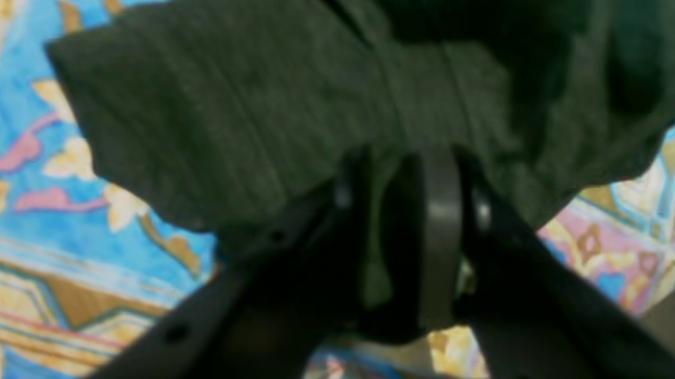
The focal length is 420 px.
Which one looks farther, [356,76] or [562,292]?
[356,76]

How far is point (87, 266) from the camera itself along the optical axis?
14.4 centimetres

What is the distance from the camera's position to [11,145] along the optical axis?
142 mm

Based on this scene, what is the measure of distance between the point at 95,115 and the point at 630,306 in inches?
8.65

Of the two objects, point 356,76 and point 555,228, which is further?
point 555,228

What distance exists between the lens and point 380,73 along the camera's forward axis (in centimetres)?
14.9

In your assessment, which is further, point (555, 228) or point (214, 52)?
point (555, 228)

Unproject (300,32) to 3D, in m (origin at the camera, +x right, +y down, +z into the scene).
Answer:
(-0.011, -0.052, 0.146)

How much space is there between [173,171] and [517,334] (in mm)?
112

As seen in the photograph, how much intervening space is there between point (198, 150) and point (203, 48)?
31mm

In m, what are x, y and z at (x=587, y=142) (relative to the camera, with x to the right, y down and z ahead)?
(0.099, -0.019, 0.154)

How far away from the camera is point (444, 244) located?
90 millimetres

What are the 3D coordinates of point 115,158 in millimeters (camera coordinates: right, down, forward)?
(-66, -9, 143)

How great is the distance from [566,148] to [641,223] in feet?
0.225

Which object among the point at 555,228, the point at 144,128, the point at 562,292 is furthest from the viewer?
the point at 555,228

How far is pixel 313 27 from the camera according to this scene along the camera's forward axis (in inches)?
5.78

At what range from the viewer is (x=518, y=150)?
0.153 m

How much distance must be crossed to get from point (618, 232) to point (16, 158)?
0.227 m

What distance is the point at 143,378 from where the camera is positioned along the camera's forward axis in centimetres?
5.6

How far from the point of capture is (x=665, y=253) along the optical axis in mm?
181

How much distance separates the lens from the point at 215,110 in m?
0.138

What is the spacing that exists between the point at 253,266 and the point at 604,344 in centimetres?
5.8

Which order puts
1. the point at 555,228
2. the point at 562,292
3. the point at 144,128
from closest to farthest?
the point at 562,292 < the point at 144,128 < the point at 555,228
